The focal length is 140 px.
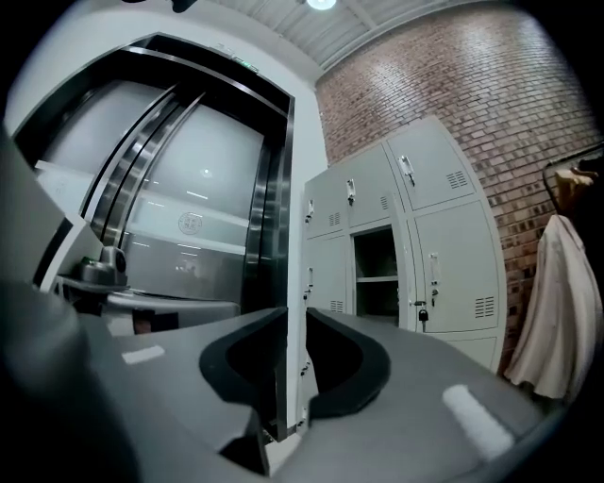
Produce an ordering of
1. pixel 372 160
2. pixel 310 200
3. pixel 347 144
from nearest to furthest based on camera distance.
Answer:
pixel 372 160 → pixel 310 200 → pixel 347 144

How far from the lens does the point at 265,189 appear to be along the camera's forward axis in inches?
42.02

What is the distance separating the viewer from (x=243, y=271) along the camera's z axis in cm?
82.6

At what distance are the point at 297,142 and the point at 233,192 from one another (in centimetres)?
76.2

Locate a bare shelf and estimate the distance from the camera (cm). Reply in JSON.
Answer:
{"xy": [377, 279], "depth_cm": 52.1}

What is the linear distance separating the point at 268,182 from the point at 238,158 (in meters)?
0.307

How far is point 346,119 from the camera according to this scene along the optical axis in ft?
4.592

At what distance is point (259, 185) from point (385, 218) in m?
0.896

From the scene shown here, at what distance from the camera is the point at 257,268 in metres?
0.885

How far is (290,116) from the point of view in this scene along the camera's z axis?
1177mm

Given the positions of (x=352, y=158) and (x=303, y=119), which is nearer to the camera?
(x=352, y=158)

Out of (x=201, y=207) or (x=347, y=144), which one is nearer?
(x=201, y=207)

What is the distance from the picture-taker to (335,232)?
2.401 ft

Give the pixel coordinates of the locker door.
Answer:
[453,274]

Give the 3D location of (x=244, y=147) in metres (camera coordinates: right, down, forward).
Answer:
(-0.466, -0.757, 1.017)

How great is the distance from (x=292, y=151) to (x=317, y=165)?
1.138 ft

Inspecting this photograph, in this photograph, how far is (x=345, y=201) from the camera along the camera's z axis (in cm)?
72.0

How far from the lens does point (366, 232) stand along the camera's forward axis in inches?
24.02

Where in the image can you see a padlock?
(422,315)

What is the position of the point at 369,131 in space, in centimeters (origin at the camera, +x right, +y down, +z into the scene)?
(67.7, -106.6, 113.5)
